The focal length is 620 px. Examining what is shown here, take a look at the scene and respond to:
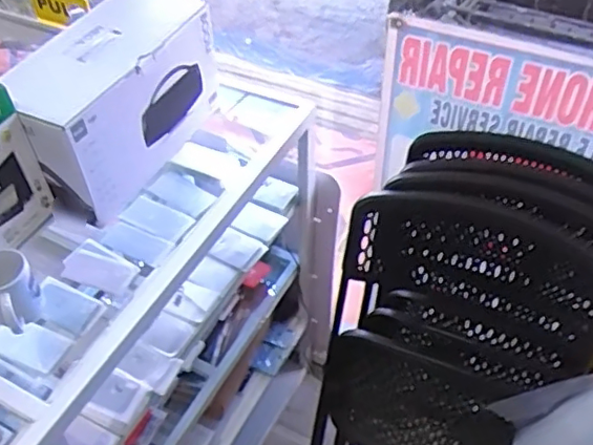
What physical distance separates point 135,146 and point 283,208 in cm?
47.4

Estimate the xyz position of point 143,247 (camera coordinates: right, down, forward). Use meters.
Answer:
(-0.341, 0.055, 1.361)

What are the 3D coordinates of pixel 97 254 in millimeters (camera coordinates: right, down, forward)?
(-430, 69, 1313)

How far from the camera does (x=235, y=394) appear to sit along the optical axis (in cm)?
166.5

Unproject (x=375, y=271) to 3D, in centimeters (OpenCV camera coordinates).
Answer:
(16.2, 10.2, 129.2)

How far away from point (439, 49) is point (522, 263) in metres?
0.442

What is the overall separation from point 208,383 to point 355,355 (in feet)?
1.189

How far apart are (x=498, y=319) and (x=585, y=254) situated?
8.91 inches

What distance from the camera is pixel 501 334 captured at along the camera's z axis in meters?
1.304

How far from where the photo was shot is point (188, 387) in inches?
56.93

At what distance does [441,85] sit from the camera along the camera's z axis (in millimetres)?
1201

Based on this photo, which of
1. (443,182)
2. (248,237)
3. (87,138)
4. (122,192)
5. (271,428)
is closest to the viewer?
(87,138)

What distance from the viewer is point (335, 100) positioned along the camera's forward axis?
2912 millimetres

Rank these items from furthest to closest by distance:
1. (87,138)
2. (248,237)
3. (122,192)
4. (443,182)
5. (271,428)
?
(271,428)
(248,237)
(443,182)
(122,192)
(87,138)

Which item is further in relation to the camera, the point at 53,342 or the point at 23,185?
the point at 53,342

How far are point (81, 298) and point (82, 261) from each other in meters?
0.104

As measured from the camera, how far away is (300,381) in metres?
2.041

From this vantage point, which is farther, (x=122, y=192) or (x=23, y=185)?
(x=122, y=192)

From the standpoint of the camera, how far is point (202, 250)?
3.512 ft

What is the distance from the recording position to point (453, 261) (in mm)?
1266

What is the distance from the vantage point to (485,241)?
1231 mm

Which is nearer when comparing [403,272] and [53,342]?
[53,342]

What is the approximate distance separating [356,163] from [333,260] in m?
1.247
